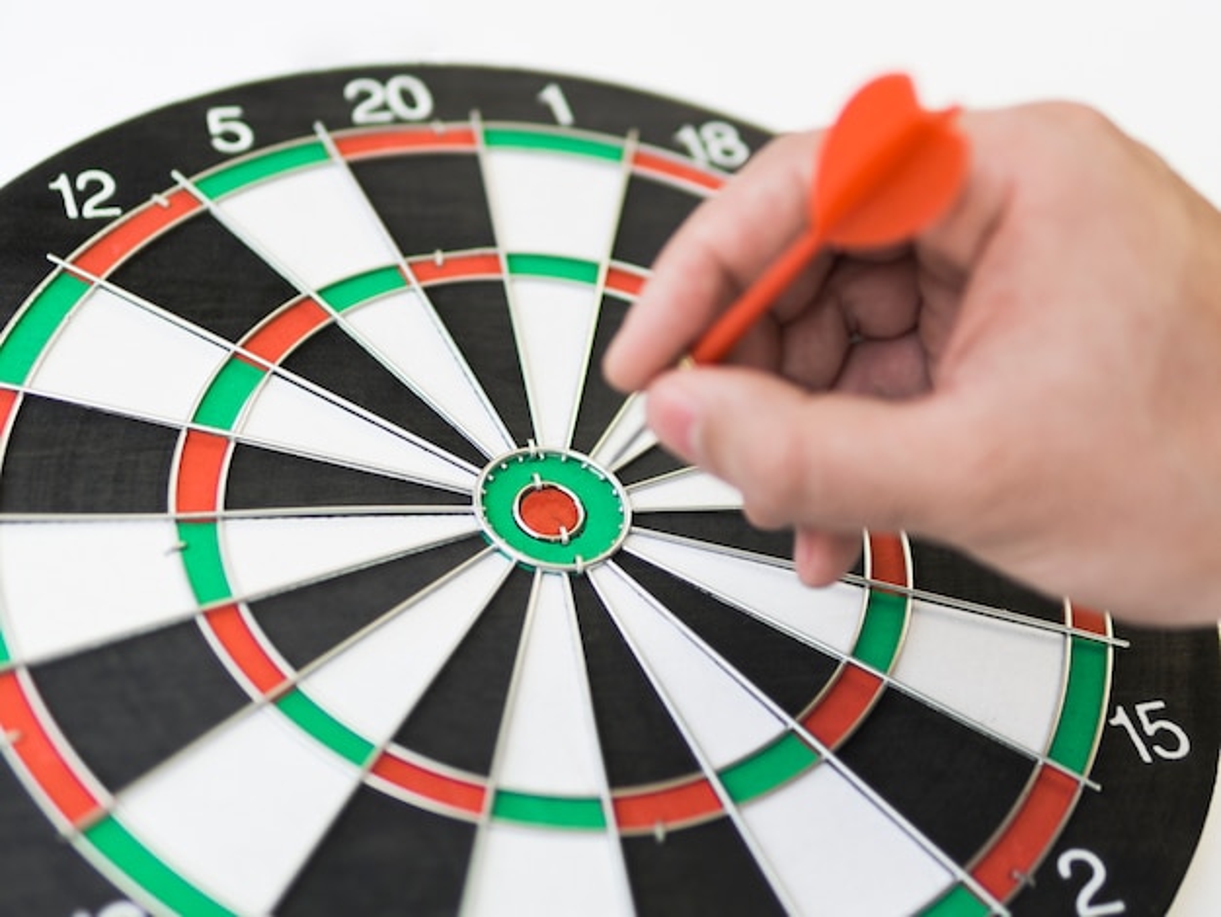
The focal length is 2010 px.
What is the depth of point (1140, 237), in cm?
43.4
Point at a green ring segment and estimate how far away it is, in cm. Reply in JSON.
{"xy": [566, 478], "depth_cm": 51.7}
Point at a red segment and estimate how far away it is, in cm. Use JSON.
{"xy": [406, 141], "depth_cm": 57.3}
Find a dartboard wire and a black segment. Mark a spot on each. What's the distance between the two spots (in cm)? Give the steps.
Dartboard wire: pixel (902, 590), depth ≈ 51.4 cm
Black segment: pixel (318, 484), depth ≈ 49.7 cm
Difference across the image ≈ 14.9 cm
Depth difference = 51.4 - 49.7 = 1.7 cm
Total distance = √(difference across the image² + depth difference²) = √(14.9² + 1.7²) = 15.0 cm
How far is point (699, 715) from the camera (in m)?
0.48
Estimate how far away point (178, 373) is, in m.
0.51
